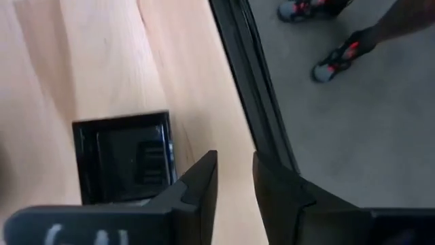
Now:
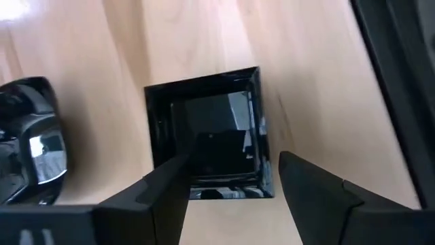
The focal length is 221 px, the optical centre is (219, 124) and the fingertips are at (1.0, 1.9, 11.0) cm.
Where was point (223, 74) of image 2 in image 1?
[141, 113]
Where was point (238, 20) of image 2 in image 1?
[154, 69]
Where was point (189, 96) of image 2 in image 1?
[113, 130]
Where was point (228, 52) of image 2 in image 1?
[145, 93]
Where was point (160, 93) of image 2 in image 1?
[87, 128]
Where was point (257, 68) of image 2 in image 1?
[168, 112]
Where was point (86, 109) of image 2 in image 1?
[4, 142]
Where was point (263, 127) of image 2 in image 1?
[172, 154]
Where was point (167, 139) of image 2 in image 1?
[92, 163]
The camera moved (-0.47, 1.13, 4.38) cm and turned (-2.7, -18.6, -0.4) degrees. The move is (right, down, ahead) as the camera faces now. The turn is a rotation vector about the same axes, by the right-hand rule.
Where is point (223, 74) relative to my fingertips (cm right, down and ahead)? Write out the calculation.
Same point in image 1: (141, 113)
Lens distortion: small
With the camera's turn undone = (141, 113) rotated by (2.7, 18.6, 0.4) degrees = (216, 103)
Parallax in y = 103 − 74 = 29 px
Pixels from centre = 103 − 124 = -21 px
Depth = (focal length × move down − pixels from centre × move ahead) ÷ parallax = (221 × 1.13 − (-21) × 4.38) ÷ 29 = (249.73 − (-91.98)) ÷ 29 = 341.71 ÷ 29 = 11.8 cm
Right of the camera = (x − centre x) × depth ÷ focal length = (223 − 219) × 11.8 ÷ 221 = 0.2 cm
Down from the camera = (y − centre y) × depth ÷ focal length = (74 − 124) × 11.8 ÷ 221 = -2.7 cm
Offset = (right, down, depth) − fingertips = (0.2, -2.7, 11.8) − (1.0, 1.9, 11.0) = (-0.8, -4.6, 0.8) cm
Between the fingers? no
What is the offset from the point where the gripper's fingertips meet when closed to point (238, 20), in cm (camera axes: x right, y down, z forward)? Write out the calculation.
Same point in image 1: (154, 69)
Lens distortion: small
With the camera's turn undone = (154, 69) rotated by (2.7, 18.6, 0.4) degrees = (228, 60)
Parallax in y = 60 − 20 = 40 px
Pixels from centre = 60 − 124 = -64 px
Depth = (focal length × move down − pixels from centre × move ahead) ÷ parallax = (221 × 1.13 − (-64) × 4.38) ÷ 40 = (249.73 − (-280.32)) ÷ 40 = 530.05 ÷ 40 = 13.3 cm
Right of the camera = (x − centre x) × depth ÷ focal length = (238 − 219) × 13.3 ÷ 221 = 1.1 cm
Down from the camera = (y − centre y) × depth ÷ focal length = (20 − 124) × 13.3 ÷ 221 = -6.3 cm
Offset = (right, down, depth) − fingertips = (1.1, -6.3, 13.3) − (1.0, 1.9, 11.0) = (0.1, -8.2, 2.3) cm
Between the fingers? no
